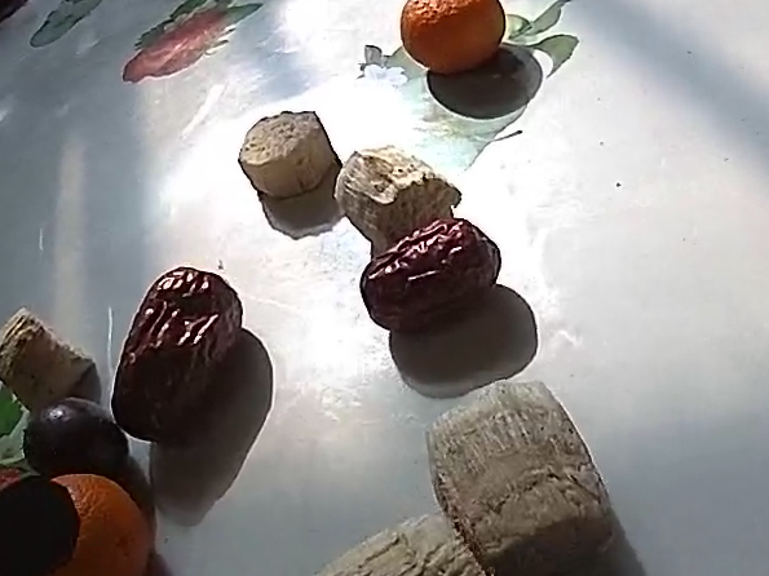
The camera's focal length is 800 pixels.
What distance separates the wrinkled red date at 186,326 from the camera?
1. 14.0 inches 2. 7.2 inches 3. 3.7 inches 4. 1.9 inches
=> 2.
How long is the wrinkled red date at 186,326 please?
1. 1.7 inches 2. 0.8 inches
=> 1.
